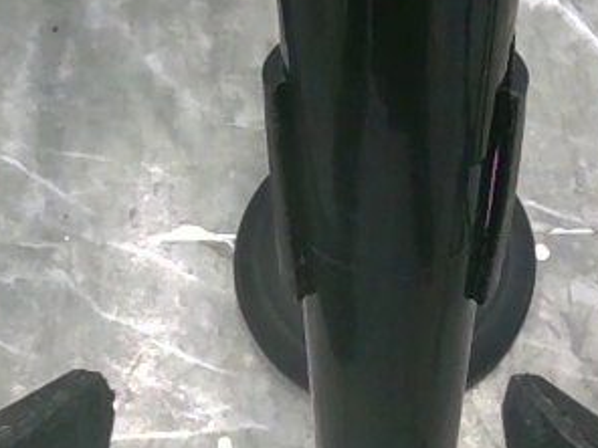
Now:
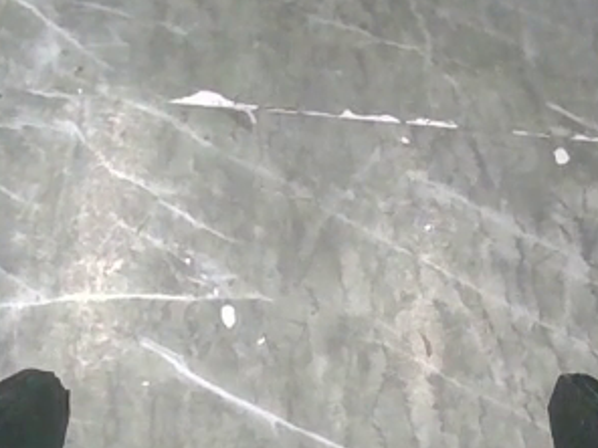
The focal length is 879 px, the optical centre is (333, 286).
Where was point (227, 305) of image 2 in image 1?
[223, 437]
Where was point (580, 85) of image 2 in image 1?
[553, 178]
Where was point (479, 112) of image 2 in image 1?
hidden
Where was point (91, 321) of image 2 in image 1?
out of view
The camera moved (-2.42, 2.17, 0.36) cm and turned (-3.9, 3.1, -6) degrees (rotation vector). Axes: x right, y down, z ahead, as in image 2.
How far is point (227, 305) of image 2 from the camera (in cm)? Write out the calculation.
Same point in image 1: (223, 437)
Lens distortion: small
Corrected for the turn = (223, 437) rotated by (3.9, -3.1, 6) degrees = (163, 362)
Shift in x = 163 - 227 = -64 px
Pixels from centre = 163 - 333 = -170 px
Depth = (focal length * move right - pixels from centre * move ahead) / shift = (879 * (-2.42) - (-170) * 0.36) / (-64) = (-2127.18 - (-61.2)) / (-64) = -2065.98 / (-64) = 32.3 cm
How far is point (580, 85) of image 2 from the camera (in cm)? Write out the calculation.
Same point in image 1: (553, 178)
Lens distortion: small
Corrected for the turn = (553, 178) rotated by (3.9, -3.1, 6) degrees = (518, 140)
Shift in x = 518 - 580 = -62 px
Pixels from centre = 518 - 333 = 185 px
Depth = (focal length * move right - pixels from centre * move ahead) / shift = (879 * (-2.42) - 185 * 0.36) / (-62) = (-2127.18 - 66.6) / (-62) = -2193.78 / (-62) = 35.4 cm
